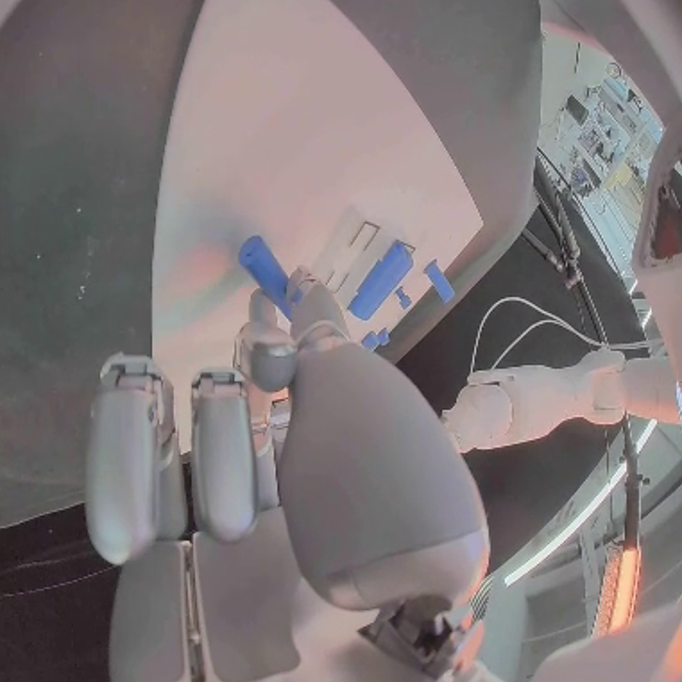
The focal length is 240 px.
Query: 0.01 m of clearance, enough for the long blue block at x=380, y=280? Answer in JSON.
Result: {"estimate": false}
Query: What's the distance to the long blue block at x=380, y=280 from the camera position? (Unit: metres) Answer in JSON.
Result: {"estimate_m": 0.185}
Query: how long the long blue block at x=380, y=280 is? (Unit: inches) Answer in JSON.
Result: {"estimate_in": 2.5}
